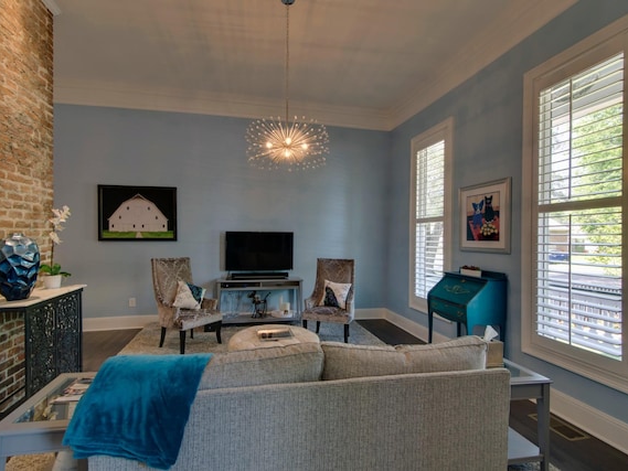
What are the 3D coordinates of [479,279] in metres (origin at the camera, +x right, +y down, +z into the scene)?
(1.57, 0.42, 3.14)

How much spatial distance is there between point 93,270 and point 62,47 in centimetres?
268

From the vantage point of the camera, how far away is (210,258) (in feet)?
15.5

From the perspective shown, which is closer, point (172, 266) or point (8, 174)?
point (8, 174)

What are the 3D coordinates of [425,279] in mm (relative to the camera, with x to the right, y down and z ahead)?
(1462, 581, 4330)

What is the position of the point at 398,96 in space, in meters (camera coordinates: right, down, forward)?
(1.20, -1.97, 4.66)

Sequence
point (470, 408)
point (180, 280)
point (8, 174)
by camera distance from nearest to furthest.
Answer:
point (470, 408)
point (8, 174)
point (180, 280)

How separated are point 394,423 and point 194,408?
2.61 ft

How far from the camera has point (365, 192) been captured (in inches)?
207

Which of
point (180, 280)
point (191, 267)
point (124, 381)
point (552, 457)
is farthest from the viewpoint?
point (191, 267)

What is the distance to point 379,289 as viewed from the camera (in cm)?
530

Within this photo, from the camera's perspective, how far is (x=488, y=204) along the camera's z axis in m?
3.26

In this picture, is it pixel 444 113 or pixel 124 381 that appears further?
pixel 444 113

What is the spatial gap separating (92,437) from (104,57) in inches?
161

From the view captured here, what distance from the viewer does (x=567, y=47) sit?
2.50 m

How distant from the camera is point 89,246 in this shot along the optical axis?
14.4 feet

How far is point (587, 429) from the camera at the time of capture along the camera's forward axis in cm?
230

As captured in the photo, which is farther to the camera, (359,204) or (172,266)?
(359,204)

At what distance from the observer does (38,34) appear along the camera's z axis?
9.02 ft

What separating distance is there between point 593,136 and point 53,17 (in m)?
4.61

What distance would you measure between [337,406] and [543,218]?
2.37 metres

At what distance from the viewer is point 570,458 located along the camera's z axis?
2.03 metres

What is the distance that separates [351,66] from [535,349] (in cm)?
343
